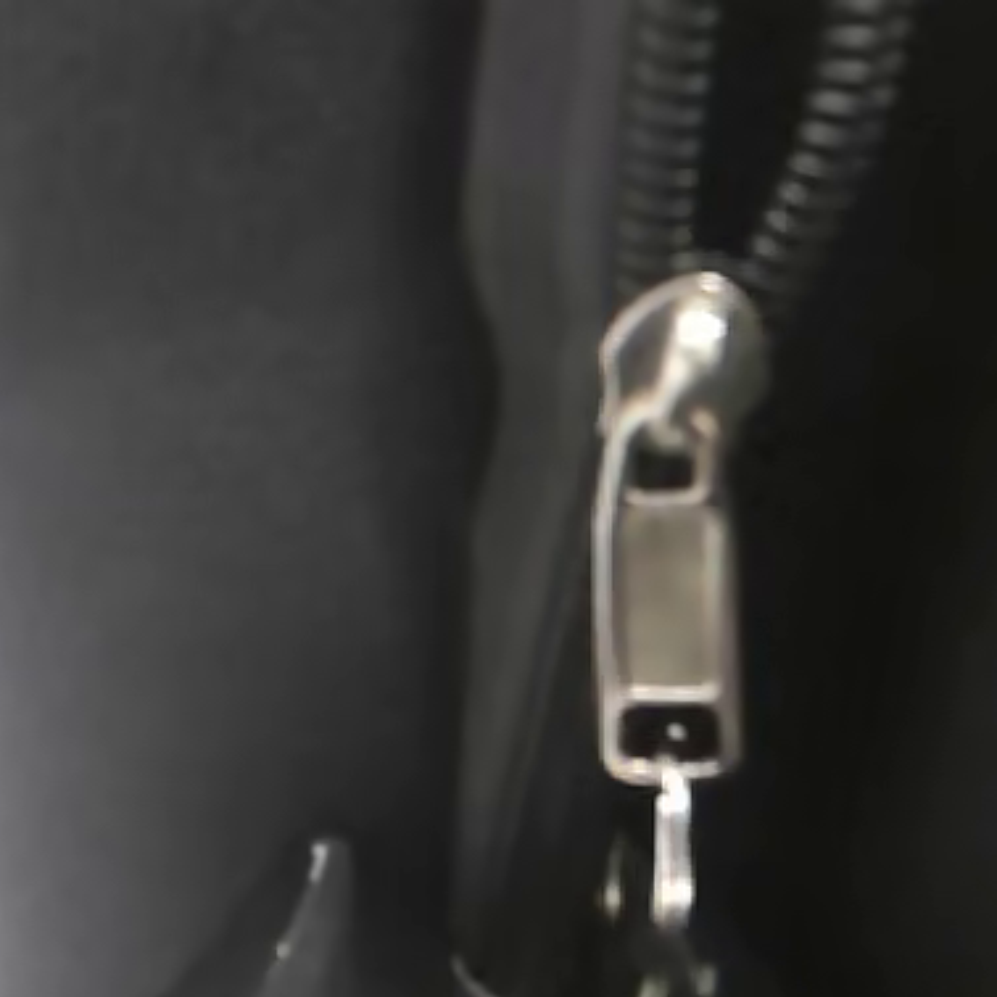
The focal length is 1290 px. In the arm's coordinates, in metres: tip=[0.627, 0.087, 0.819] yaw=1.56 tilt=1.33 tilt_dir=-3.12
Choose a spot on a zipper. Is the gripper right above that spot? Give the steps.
Zipper: pixel (668, 618)
Going straight down, the gripper lands at: (473, 931)
Offset right in the image ≈ 0.018 m
Offset up in the image ≈ -0.008 m, after correcting for the viewing angle (in raw pixels, the point is above the landing spot)
Image right, in the arm's axes = (cos(yaw), sin(yaw)) = (cos(1.56), sin(1.56)) = (0.011, 1.000)
Image up, in the arm's axes = (-sin(yaw), cos(yaw)) = (-1.000, 0.011)
Move = offset right × image right + offset up × image up = 0.018 × (0.011, 1.000) + (-0.008) × (-1.000, 0.011) = (0.008, 0.018) m
Target = tip + move = (0.627, 0.087) + (0.008, 0.018) = (0.635, 0.105) m
Length of the move = √(0.008² + 0.018²) = 0.01970 m
Lined up (within 0.02 m)? 0.01970 < 0.02, so yes
